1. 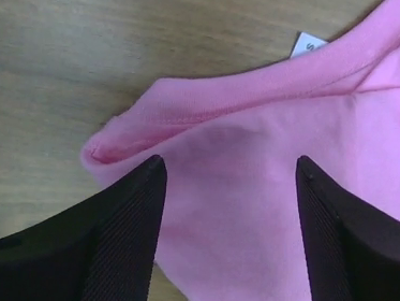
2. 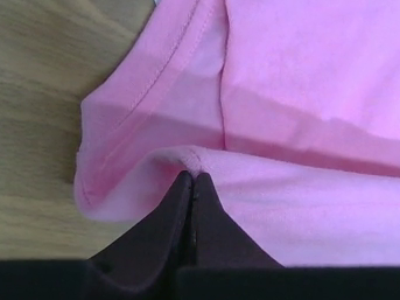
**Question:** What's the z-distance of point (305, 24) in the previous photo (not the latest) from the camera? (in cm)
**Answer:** From where the picture was taken, point (305, 24) in the previous photo (not the latest) is about 16.3 centimeters away.

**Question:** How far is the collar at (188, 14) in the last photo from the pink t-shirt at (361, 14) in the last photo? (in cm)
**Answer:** As the crow flies, the collar at (188, 14) in the last photo to the pink t-shirt at (361, 14) in the last photo is 9.3 centimeters.

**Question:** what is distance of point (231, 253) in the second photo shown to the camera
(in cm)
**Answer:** From where the picture was taken, point (231, 253) in the second photo shown is about 8.2 centimeters away.

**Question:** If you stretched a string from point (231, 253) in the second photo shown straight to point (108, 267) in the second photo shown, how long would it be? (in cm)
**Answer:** The vector from point (231, 253) in the second photo shown to point (108, 267) in the second photo shown has a length of 2.2 centimeters.

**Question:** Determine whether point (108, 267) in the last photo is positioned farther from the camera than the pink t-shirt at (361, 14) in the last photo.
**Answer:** No.

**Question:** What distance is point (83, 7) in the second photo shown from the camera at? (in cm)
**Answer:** The scene depth at point (83, 7) in the second photo shown is 18.4 centimeters.

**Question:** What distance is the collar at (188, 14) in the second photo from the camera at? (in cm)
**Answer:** From the lens, the collar at (188, 14) in the second photo is about 19.8 centimeters away.

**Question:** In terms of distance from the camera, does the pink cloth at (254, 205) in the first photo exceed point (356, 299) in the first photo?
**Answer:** Yes.

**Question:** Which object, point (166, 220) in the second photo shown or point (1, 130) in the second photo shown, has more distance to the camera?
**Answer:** Between point (1, 130) in the second photo shown and point (166, 220) in the second photo shown, the one that lies farther from the camera is point (1, 130) in the second photo shown.

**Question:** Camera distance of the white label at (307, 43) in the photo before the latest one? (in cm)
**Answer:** The white label at (307, 43) in the photo before the latest one appears at a camera distance of 16.5 centimeters.

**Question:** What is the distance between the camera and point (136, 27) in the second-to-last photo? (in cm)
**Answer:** Point (136, 27) in the second-to-last photo sits 16.0 centimeters from the camera.

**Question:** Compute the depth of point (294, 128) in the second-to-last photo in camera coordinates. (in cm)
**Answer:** In camera coordinates, point (294, 128) in the second-to-last photo has a depth of 16.7 centimeters.

